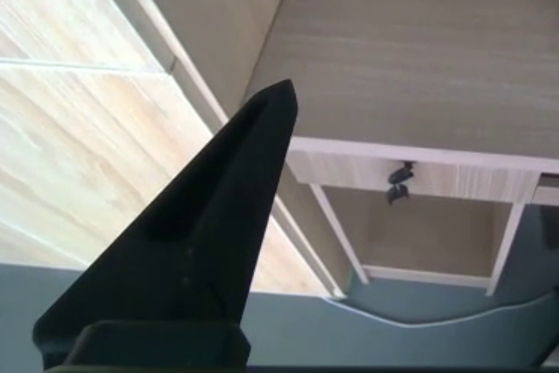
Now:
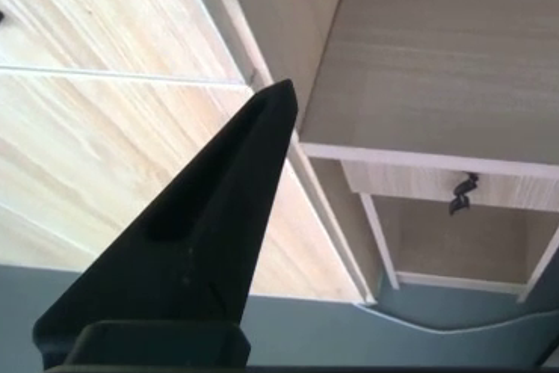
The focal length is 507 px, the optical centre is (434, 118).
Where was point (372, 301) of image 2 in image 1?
[340, 295]
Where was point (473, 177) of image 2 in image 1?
[408, 165]
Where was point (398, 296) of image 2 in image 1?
[368, 291]
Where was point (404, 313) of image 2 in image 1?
[374, 307]
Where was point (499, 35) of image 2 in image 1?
[439, 26]
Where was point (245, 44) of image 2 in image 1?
[161, 32]
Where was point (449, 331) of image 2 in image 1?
[417, 324]
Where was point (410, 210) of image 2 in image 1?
[378, 205]
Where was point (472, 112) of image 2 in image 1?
[406, 101]
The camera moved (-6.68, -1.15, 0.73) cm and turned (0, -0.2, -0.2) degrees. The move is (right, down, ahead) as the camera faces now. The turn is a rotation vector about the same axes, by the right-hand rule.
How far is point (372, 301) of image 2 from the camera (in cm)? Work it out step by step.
Match in image 1: (340, 295)
Lens distortion: small
Corrected for the turn = (340, 295) rotated by (0, 0.2, 0.2) degrees = (341, 295)
Disparity in x = 341 - 372 = -31 px
Pixels from centre = 341 - 434 = -93 px
Depth = (focal length * move right - pixels from centre * move ahead) / disparity = (507 * (-6.68) - (-93) * 0.73) / (-31) = (-3386.76 - (-67.89)) / (-31) = -3318.87 / (-31) = 107.1 cm
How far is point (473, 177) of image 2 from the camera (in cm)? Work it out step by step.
Match in image 1: (408, 165)
Lens distortion: small
Corrected for the turn = (408, 165) rotated by (0, 0.2, 0.2) degrees = (410, 165)
Disparity in x = 410 - 473 = -63 px
Pixels from centre = 410 - 434 = -24 px
Depth = (focal length * move right - pixels from centre * move ahead) / disparity = (507 * (-6.68) - (-24) * 0.73) / (-63) = (-3386.76 - (-17.52)) / (-63) = -3369.24 / (-63) = 53.5 cm
